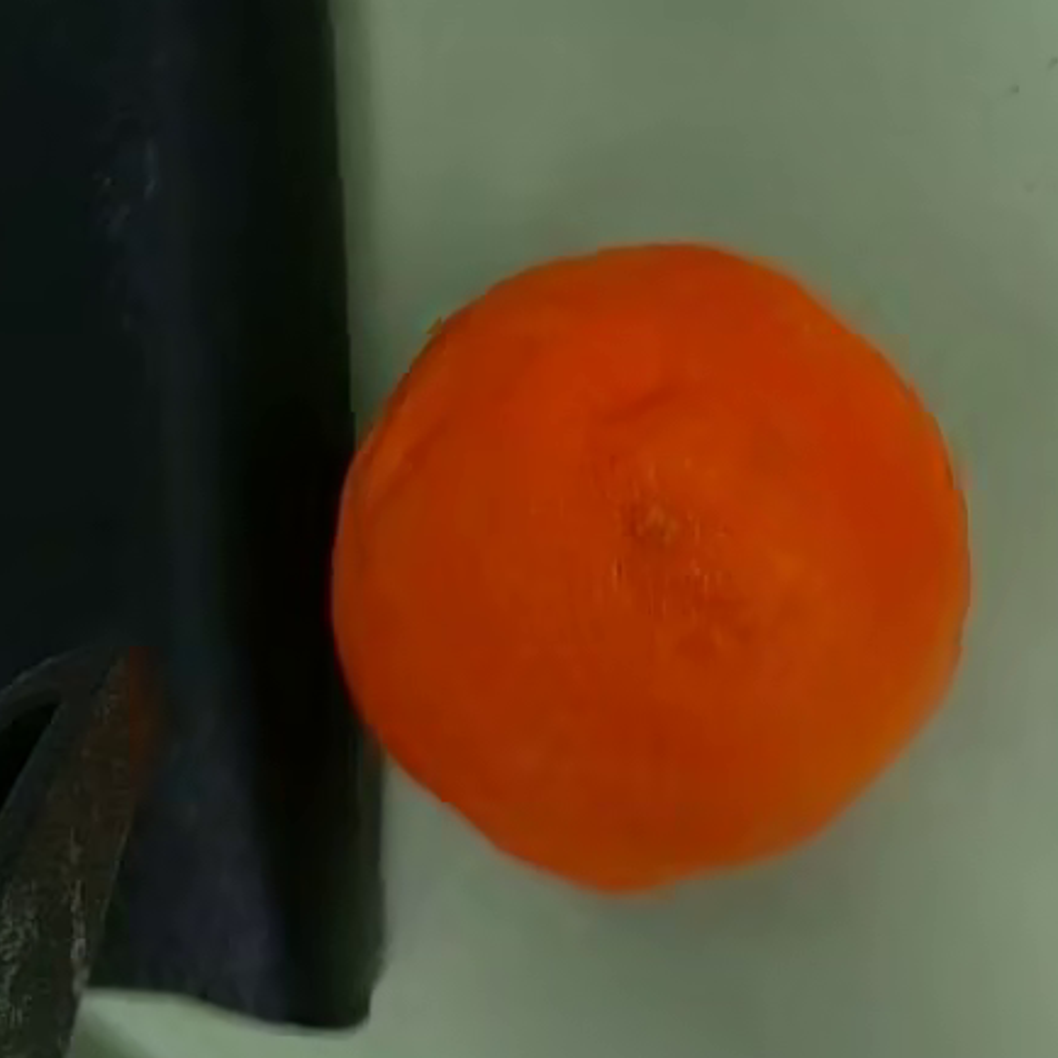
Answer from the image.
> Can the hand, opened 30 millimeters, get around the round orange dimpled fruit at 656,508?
No
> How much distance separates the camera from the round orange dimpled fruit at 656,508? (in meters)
0.153
